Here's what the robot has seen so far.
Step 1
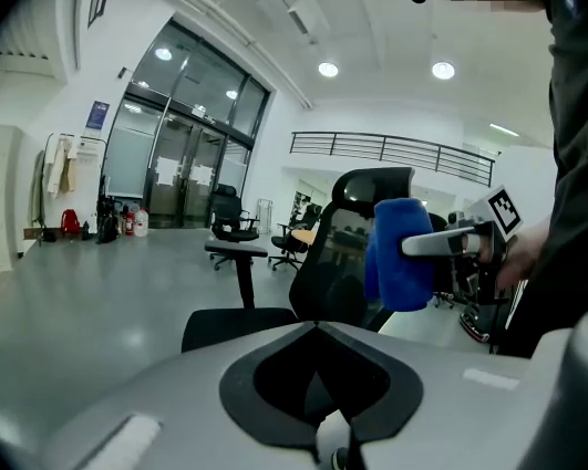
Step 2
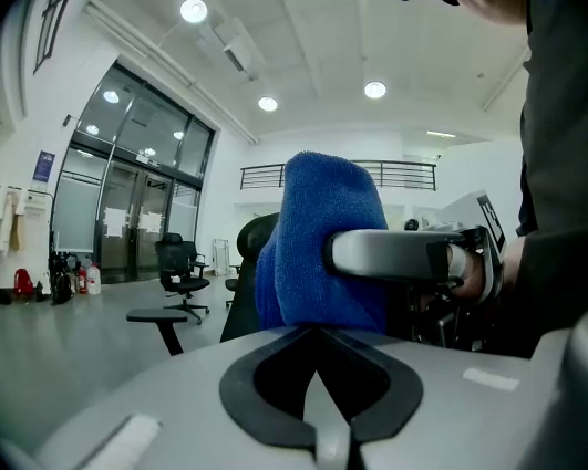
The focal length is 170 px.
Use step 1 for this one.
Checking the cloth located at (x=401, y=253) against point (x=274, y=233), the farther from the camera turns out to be point (x=274, y=233).
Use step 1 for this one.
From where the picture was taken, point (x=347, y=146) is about 4.48 m away.
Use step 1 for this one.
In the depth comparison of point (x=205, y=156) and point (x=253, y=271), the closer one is point (x=253, y=271).
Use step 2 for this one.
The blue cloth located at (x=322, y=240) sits 0.09 m from the camera.
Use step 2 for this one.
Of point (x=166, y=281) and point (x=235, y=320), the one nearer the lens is point (x=235, y=320).
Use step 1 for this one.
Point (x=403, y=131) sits 3.63 m from the camera.
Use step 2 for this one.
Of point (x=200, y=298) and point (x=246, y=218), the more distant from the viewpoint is point (x=246, y=218).
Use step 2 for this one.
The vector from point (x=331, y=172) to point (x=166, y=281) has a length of 2.47 m.
